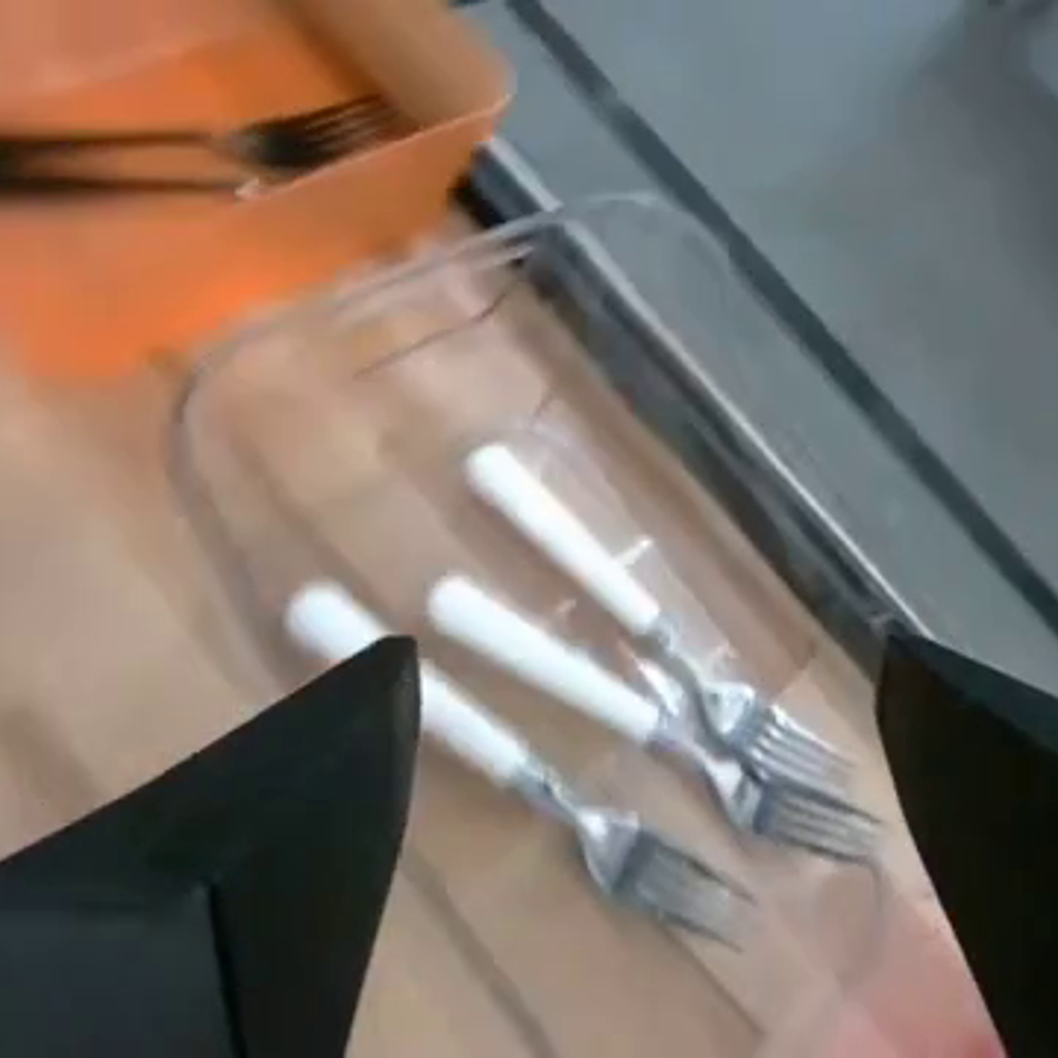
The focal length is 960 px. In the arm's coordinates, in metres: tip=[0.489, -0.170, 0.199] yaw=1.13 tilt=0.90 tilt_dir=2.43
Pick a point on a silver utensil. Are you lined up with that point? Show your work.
Silver utensil: at (800, 818)
Where the gripper would land if lowered straight down: (400, 892)
Error right in the image ≈ 0.137 m
Error up in the image ≈ 0.031 m
Image right, in the arm's axes = (cos(yaw), sin(yaw)) = (cos(1.13), sin(1.13)) = (0.427, 0.904)
Image up, in the arm's axes = (-sin(yaw), cos(yaw)) = (-0.904, 0.427)
Move = error right · image right + error up · image up = 0.137 · (0.427, 0.904) + 0.031 · (-0.904, 0.427) = (0.030, 0.137) m
Target = tip + move = (0.489, -0.170) + (0.030, 0.137) = (0.519, -0.033) m
Distance to move = √(0.030² + 0.137²) = 0.140 m
Lined up (within 0.02 m)? 0.140 ≥ 0.02, so no
